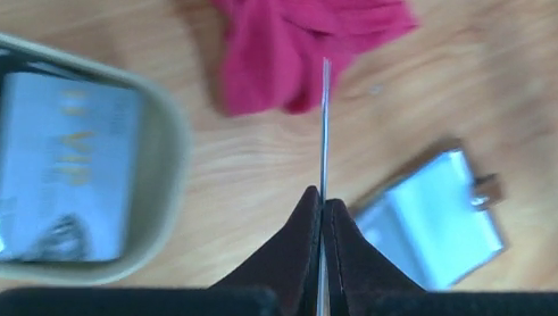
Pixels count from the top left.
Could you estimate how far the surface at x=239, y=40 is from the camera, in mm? about 269mm
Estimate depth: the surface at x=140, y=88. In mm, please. about 253mm
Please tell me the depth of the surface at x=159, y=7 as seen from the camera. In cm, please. about 28.5cm
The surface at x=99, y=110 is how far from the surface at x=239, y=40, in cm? about 8.0cm
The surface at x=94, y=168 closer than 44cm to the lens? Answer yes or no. yes
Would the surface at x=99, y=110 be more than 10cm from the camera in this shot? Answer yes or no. yes
